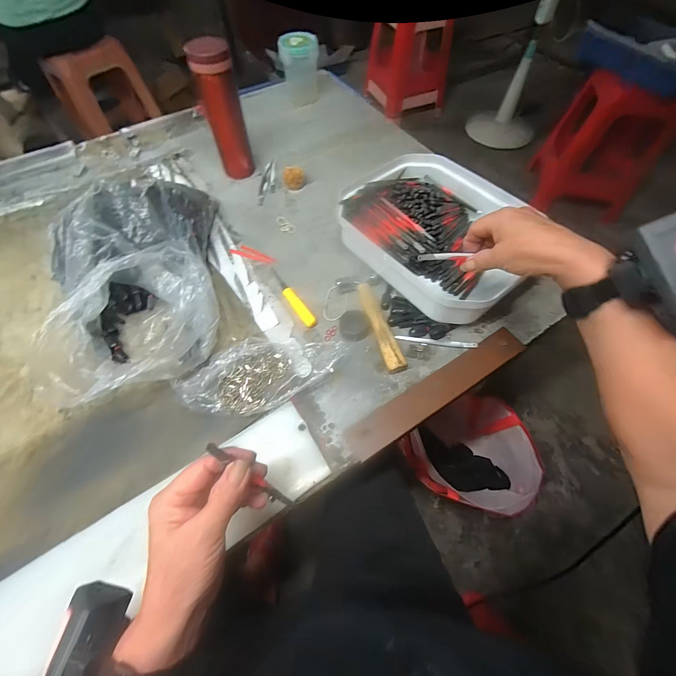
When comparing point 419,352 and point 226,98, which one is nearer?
point 419,352

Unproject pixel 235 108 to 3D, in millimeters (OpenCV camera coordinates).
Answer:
(-166, -371, 512)

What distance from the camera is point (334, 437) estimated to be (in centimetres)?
35.9

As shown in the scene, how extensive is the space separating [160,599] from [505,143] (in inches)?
88.24

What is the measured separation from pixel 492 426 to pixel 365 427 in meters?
0.645

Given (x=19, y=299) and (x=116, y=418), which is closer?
(x=116, y=418)

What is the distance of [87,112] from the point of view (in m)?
1.402

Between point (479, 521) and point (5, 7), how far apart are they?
228.3 centimetres

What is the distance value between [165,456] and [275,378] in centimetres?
14.7

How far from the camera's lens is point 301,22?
2.002 meters

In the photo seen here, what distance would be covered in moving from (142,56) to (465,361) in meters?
2.320

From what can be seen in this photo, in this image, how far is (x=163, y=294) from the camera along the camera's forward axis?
43.3 centimetres

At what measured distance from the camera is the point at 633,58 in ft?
3.753

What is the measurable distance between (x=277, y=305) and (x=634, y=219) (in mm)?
1739

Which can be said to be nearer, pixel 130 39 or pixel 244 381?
pixel 244 381

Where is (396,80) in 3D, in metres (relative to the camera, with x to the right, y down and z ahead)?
(0.328, -1.433, 1.765)

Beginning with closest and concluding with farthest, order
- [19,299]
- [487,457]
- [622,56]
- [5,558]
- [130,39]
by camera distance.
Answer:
[5,558] < [19,299] < [487,457] < [622,56] < [130,39]

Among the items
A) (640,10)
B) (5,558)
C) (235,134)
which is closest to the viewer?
(5,558)

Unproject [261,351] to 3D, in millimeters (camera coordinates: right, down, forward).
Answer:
(-97, 17, 400)

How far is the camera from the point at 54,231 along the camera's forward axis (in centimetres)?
42.8

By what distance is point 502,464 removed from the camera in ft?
2.923

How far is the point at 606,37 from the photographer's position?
122.0 cm

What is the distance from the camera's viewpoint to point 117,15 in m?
1.519
